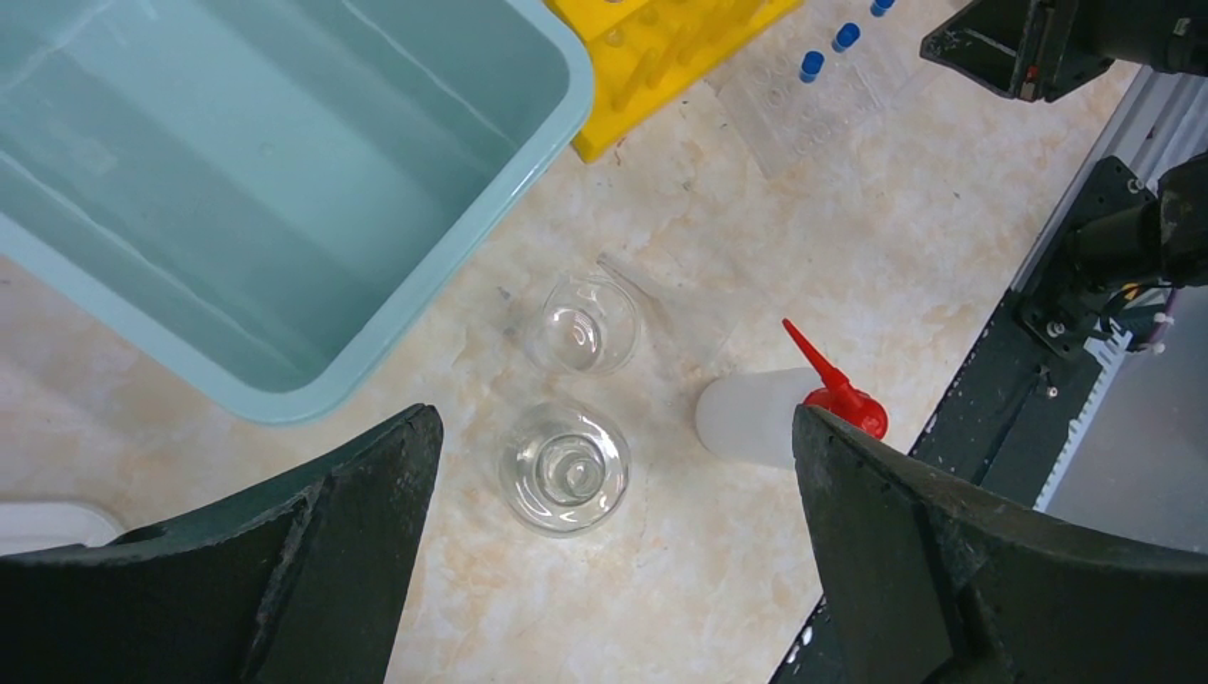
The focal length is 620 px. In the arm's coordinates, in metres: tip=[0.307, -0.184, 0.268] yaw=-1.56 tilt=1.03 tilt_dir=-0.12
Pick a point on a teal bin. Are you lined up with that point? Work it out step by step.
Teal bin: at (274, 153)
Where the gripper would land if it went straight down: (527, 430)
Offset right in the image ≈ -0.159 m
Offset up in the image ≈ 0.165 m
Image right, in the arm's axes = (cos(yaw), sin(yaw)) = (cos(-1.56), sin(-1.56)) = (0.011, -1.000)
Image up, in the arm's axes = (-sin(yaw), cos(yaw)) = (1.000, 0.011)
Move = offset right × image right + offset up × image up = -0.159 × (0.011, -1.000) + 0.165 × (1.000, 0.011) = (0.163, 0.161) m
Goal = tip + move = (0.307, -0.184) + (0.163, 0.161) = (0.470, -0.023) m
Distance to move = √(0.163² + 0.161²) = 0.229 m
Lined up (within 0.02 m)? 0.229 ≥ 0.02, so no
